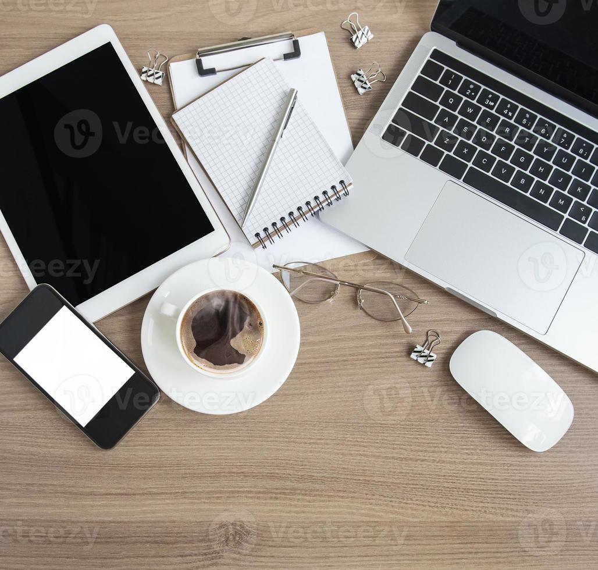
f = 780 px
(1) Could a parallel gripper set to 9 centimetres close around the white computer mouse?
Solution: yes
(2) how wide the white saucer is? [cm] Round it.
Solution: Around 13 centimetres across.
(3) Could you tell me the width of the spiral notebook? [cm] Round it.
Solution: It measures about 10 centimetres.
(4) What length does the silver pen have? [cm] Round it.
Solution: My estimate is 13 centimetres.
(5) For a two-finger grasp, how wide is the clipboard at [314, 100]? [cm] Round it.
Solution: roughly 15 centimetres
